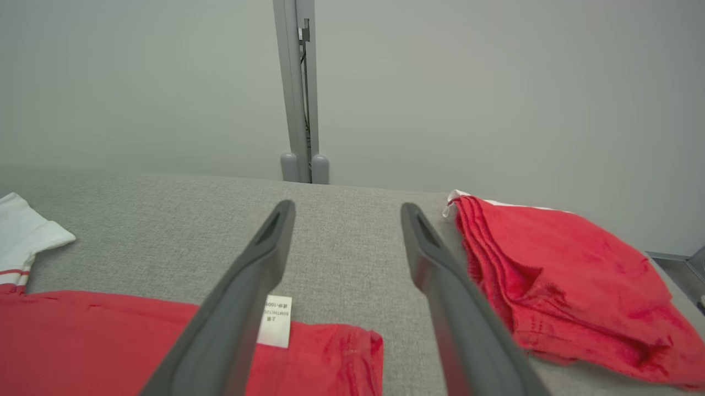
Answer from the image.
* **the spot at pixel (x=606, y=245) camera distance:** 0.231 meters
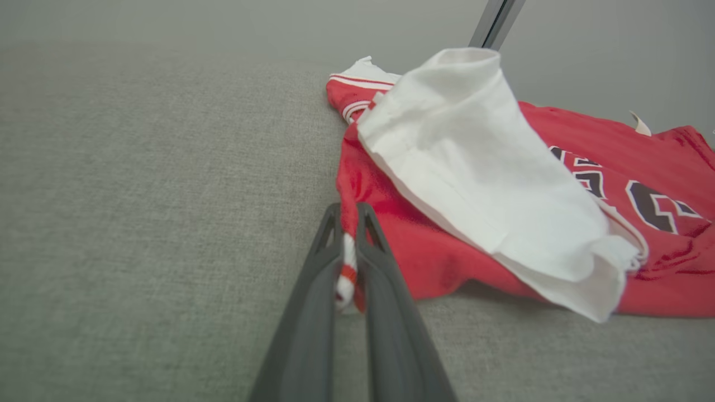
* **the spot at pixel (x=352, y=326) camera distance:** 0.105 meters
